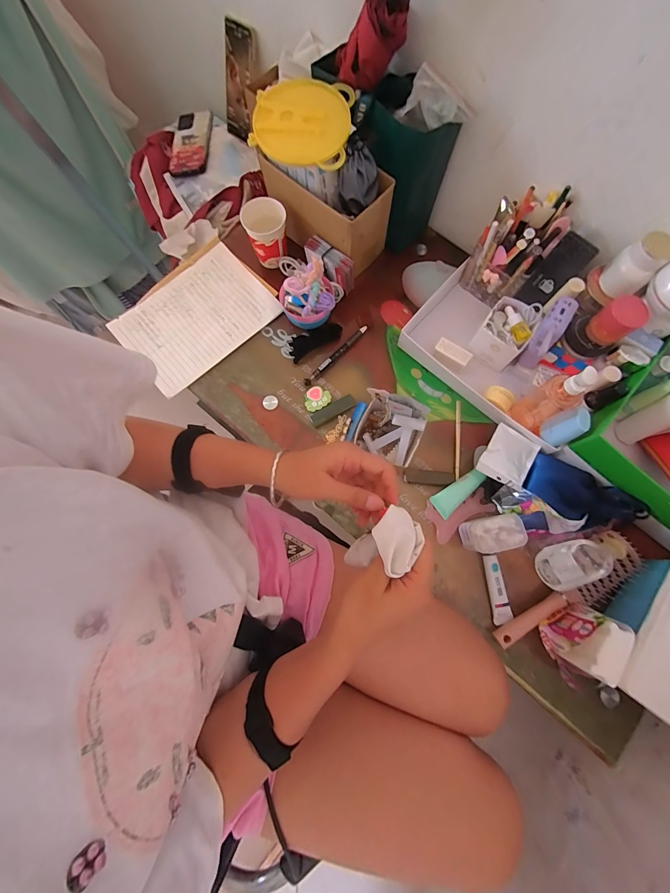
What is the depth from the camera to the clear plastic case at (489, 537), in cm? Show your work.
Edge pixels: (461, 542), (524, 527)
True span across the view ≈ 9.1 cm
Span in the image = √((524 - 461)² + (542 - 527)²) = 65 px
Focal length ≈ 330 px
Depth = focal length · true span / span in the image = 330 · 9.1 / 65 = 46.2 cm
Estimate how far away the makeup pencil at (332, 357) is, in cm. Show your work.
Edge pixels: (304, 386), (367, 326)
True span across the view ≈ 14.9 cm
Span in the image = √((367 - 304)² + (386 - 326)²) = 87 px
Depth = focal length · true span / span in the image = 330 · 14.9 / 87 = 56.5 cm
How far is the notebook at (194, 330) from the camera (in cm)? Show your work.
Edge pixels: (156, 383), (272, 293)
True span across the view ≈ 26.1 cm
Span in the image = √((272 - 156)² + (383 - 293)²) = 147 px
Depth = focal length · true span / span in the image = 330 · 26.1 / 147 = 58.6 cm
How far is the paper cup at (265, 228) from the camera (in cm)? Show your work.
Edge pixels: (247, 202), (278, 267)
True span across the view ≈ 12.7 cm
Span in the image = √((278 - 247)² + (267 - 202)²) = 72 px
Depth = focal length · true span / span in the image = 330 · 12.7 / 72 = 58.2 cm
